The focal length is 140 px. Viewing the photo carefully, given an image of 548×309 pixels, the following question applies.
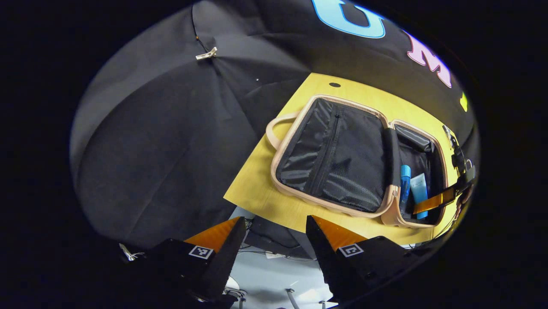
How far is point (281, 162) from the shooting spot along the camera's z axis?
24.7 cm

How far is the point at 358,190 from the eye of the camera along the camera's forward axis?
200 mm

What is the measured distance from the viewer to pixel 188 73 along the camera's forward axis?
0.337 meters

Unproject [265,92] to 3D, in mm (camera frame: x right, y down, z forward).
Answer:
(-58, -377, 640)

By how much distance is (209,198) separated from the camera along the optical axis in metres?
0.730

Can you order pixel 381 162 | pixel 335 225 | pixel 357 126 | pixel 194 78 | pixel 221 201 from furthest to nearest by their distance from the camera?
1. pixel 221 201
2. pixel 194 78
3. pixel 357 126
4. pixel 381 162
5. pixel 335 225

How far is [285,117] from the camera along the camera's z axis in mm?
346

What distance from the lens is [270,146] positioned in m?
0.347

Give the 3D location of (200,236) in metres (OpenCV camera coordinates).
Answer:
(-0.063, 0.073, 0.083)

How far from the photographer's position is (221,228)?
0.105 meters

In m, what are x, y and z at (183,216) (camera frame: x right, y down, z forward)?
(-0.541, 0.388, 0.595)

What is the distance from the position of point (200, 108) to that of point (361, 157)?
1.900 feet

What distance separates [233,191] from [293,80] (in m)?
0.684

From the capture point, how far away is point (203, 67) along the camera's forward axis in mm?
371

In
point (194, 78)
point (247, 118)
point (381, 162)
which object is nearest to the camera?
point (381, 162)

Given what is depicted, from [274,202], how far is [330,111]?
0.281 metres

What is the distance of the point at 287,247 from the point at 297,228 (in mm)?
445

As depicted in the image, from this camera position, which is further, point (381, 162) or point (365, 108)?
point (365, 108)

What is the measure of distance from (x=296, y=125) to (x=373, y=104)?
0.400 meters

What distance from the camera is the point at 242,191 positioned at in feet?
0.959

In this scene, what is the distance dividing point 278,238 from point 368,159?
0.556 m

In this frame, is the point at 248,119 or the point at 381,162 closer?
the point at 381,162

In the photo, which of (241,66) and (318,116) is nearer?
(318,116)
